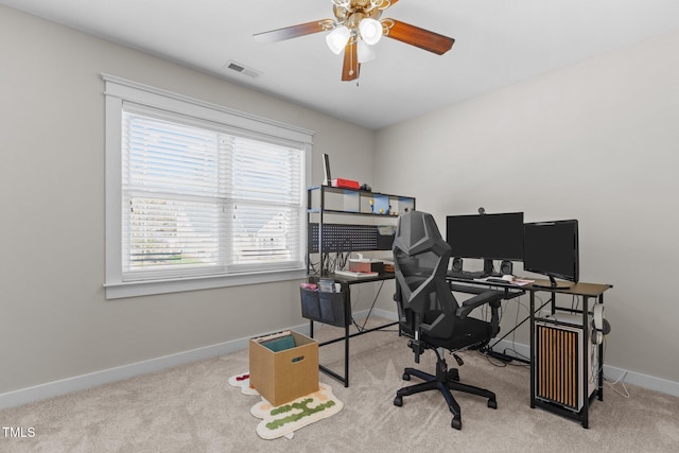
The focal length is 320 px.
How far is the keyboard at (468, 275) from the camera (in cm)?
279.1
